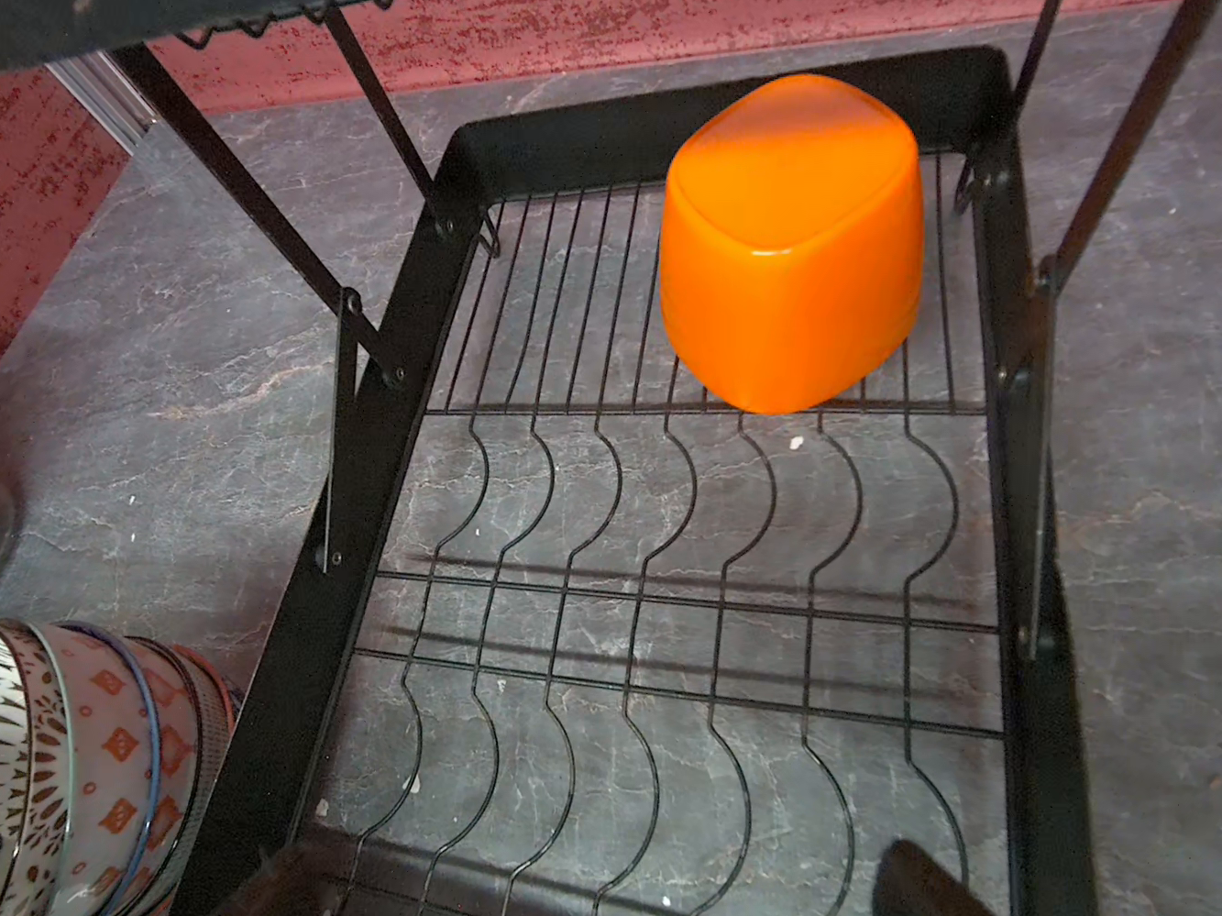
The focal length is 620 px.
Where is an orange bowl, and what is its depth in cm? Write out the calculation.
Position in the image: (789, 244)
Endpoints: (660, 244), (923, 244)
Apparent span = 923 - 660 = 263 px
Real span ≈ 10.4 cm
Distance = focal length × real span / apparent span = 620 × 10.4 / 263 = 24.5 cm
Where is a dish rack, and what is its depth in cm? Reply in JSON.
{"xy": [375, 452], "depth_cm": 30.5}
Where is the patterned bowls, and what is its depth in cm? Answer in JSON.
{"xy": [33, 787], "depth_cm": 19.3}
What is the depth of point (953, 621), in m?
0.240
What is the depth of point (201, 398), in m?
0.440
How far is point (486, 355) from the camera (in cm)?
36.9
